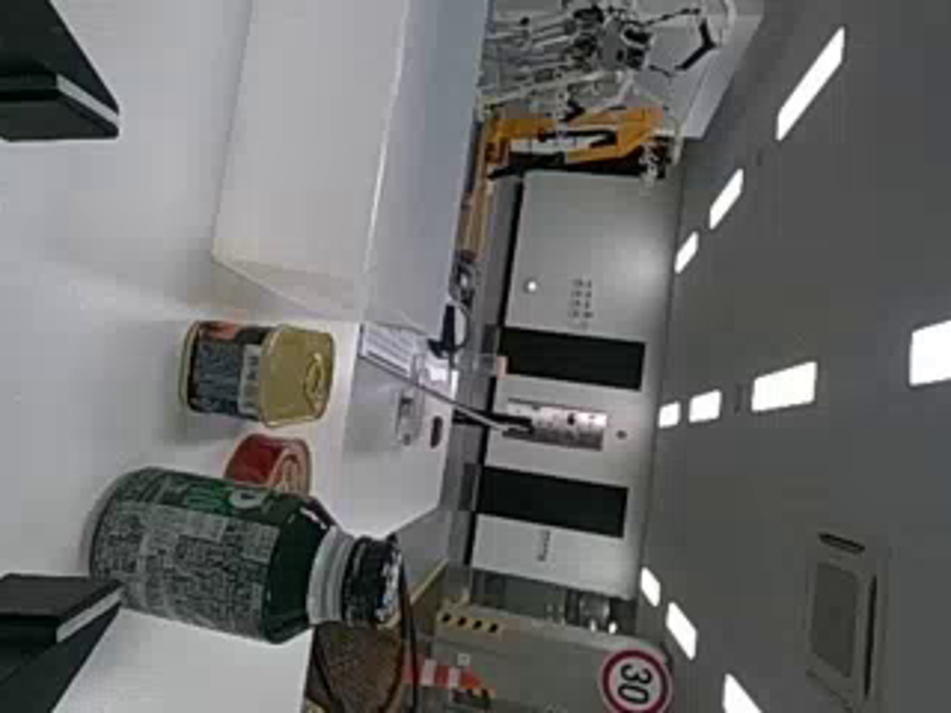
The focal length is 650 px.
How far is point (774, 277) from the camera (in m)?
5.423
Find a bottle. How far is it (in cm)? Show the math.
Pixel: (230, 557)
Endpoints: (230, 630), (263, 488)
Apparent size = √((263 - 230)² + (630 - 488)²) = 146 px
Real size ≈ 6.1 cm
Distance from the camera = focal length · real size / apparent size = 650 · 6.1 / 146 = 27.2 cm
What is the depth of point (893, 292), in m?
3.463
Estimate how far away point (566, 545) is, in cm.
873.9
